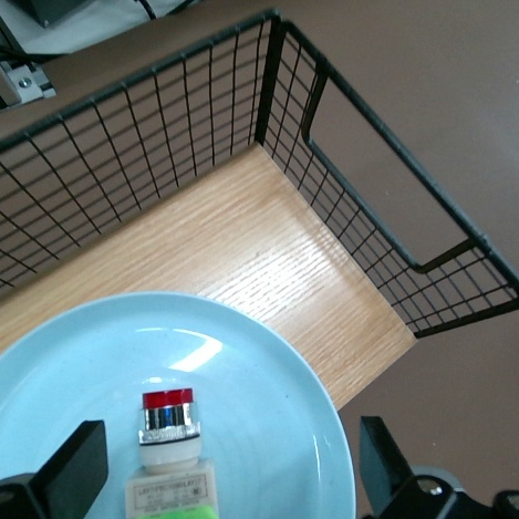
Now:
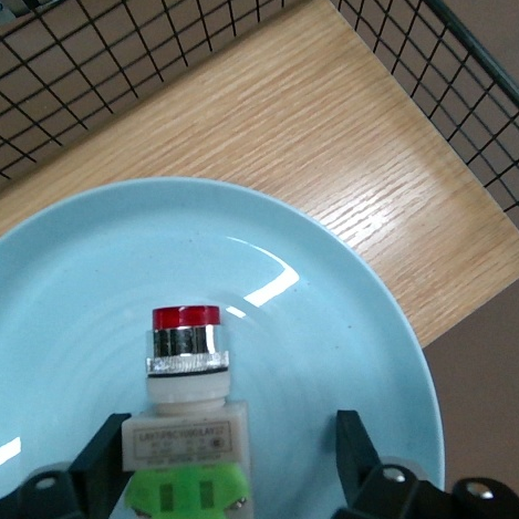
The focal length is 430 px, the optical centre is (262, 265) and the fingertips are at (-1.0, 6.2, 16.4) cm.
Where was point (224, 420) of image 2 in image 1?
[201, 473]
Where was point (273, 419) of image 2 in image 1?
[233, 470]
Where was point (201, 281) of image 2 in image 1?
[174, 366]
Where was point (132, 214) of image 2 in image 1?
[121, 316]
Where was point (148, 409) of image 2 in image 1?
[141, 469]
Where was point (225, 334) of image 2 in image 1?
[196, 409]
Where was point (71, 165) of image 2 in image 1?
[66, 276]
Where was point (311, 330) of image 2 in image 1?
[259, 400]
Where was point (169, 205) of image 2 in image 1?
[151, 310]
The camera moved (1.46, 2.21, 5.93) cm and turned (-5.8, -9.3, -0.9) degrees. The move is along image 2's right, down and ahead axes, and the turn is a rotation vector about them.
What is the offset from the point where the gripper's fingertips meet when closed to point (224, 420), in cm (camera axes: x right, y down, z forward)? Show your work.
In image 1: (201, 473)
Lens distortion: small
Corrected for the turn = (201, 473) rotated by (5.8, 9.3, 0.9) degrees = (270, 419)
Parallax in x = 270 - 224 = 46 px
Pixels from centre = 270 - 262 = 8 px
Depth = (focal length * move right - pixels from centre * move ahead) / parallax = (430 * 1.46 - 8 * 5.93) / 46 = (627.8 - 47.44) / 46 = 580.36 / 46 = 12.6 cm
Right of the camera = (x - centre x) * depth / focal length = (224 - 262) * 12.6 / 430 = -1.1 cm
Down from the camera = (y - centre y) * depth / focal length = (420 - 265) * 12.6 / 430 = 4.5 cm
From the fingertips = (right, down, depth) - fingertips = (-1.1, 4.5, 12.6) - (-1.0, 6.2, 16.4) = (-0.1, -1.7, -3.8) cm
Between the fingers? no
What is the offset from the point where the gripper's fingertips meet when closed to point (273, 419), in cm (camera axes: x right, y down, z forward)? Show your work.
In image 1: (233, 470)
Lens distortion: small
Corrected for the turn = (233, 470) rotated by (5.8, 9.3, 0.9) degrees = (300, 419)
Parallax in x = 300 - 273 = 27 px
Pixels from centre = 300 - 262 = 38 px
Depth = (focal length * move right - pixels from centre * move ahead) / parallax = (430 * 1.46 - 38 * 5.93) / 27 = (627.8 - 225.34) / 27 = 402.46 / 27 = 14.9 cm
Right of the camera = (x - centre x) * depth / focal length = (273 - 262) * 14.9 / 430 = 0.4 cm
Down from the camera = (y - centre y) * depth / focal length = (419 - 265) * 14.9 / 430 = 5.3 cm
From the fingertips = (right, down, depth) - fingertips = (0.4, 5.3, 14.9) - (-1.0, 6.2, 16.4) = (1.4, -0.9, -1.5) cm
Between the fingers? yes
